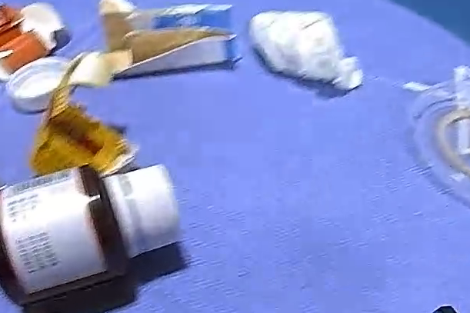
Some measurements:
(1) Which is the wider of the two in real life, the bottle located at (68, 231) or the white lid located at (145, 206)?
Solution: the bottle
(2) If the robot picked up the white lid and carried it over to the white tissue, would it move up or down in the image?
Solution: up
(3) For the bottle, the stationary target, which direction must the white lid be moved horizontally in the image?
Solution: left
